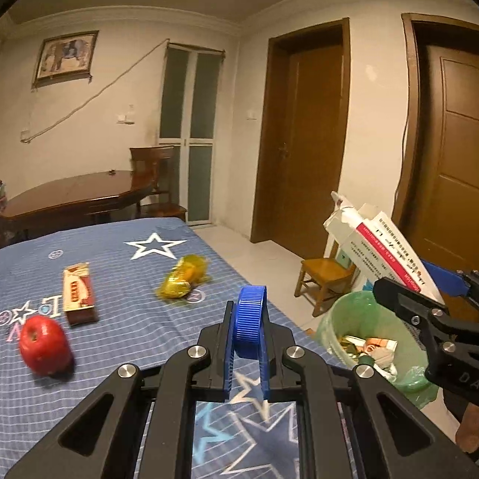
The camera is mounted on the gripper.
Query: If the image were cropped to keep only x >= width / 2, would the small brown box seen at (78, 294) be cut out?
Options: no | yes
Result: yes
Query: Which way must the camera pan, right or left, for the green-lined trash bin seen at (356, 314) to leave the frame without ever passing the middle?
Options: left | right
Result: left
Query: Measuring sideways from the green-lined trash bin seen at (356, 314), which edge of the frame, left or right, could a ruler reach only in the longest distance?
Options: left | right
Result: left
